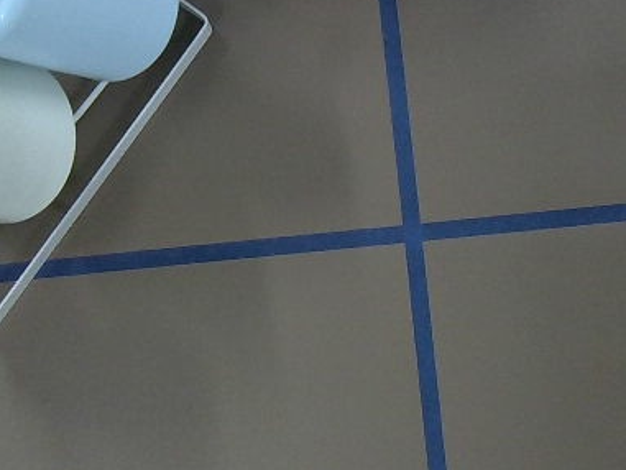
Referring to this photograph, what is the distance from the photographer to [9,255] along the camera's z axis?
0.43 metres

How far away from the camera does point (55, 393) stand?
0.43m

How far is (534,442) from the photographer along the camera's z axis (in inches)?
16.46

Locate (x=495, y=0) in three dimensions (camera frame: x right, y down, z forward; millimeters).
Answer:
(103, -132, 430)

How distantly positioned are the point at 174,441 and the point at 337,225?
15.0 cm

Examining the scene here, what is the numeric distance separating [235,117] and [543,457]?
256 mm

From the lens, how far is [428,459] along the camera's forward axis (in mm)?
420

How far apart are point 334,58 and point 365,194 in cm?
7.9

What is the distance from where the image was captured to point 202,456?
0.43 meters

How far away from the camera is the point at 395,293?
42.6 centimetres

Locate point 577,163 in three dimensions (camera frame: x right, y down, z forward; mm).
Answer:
(148, -40, 424)

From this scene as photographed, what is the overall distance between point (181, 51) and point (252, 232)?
10.9 centimetres

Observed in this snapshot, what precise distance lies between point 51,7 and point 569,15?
28.1 centimetres

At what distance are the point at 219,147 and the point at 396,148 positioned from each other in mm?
100

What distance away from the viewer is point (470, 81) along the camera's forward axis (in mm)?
429

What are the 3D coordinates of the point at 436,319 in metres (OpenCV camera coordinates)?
(0.069, 0.047, 0.424)

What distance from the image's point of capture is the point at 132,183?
1.426 feet

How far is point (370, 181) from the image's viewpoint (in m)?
0.43
